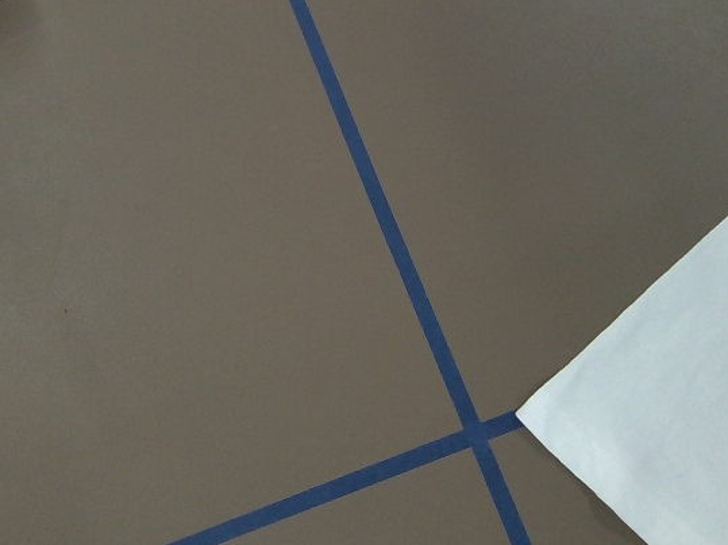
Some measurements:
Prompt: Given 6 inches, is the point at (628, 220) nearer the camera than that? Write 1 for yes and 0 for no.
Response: 0

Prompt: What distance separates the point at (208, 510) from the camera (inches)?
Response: 13.9 inches

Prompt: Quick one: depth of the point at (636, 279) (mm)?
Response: 356 millimeters

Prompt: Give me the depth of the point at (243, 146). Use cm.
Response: 39.9 centimeters

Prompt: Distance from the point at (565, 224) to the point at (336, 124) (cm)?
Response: 15.1 centimeters

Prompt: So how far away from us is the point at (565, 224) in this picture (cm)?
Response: 36.6 centimeters

